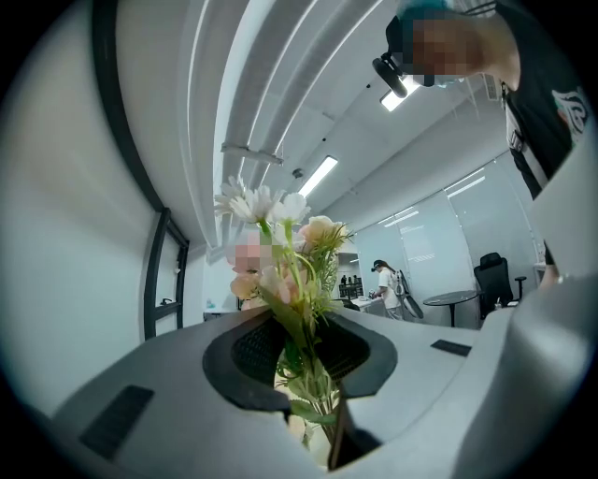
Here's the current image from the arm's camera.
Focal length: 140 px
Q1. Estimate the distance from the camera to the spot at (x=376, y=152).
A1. Approximately 2.40 m

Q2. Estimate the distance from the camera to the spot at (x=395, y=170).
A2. Approximately 2.55 m

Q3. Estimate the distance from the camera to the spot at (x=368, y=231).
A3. Approximately 3.24 m

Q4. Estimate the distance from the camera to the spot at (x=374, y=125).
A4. Approximately 1.87 m

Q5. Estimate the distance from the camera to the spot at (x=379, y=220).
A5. Approximately 2.94 m

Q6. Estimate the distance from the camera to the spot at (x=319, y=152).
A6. Approximately 2.43 m

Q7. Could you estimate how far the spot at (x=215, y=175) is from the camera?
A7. Approximately 1.07 m

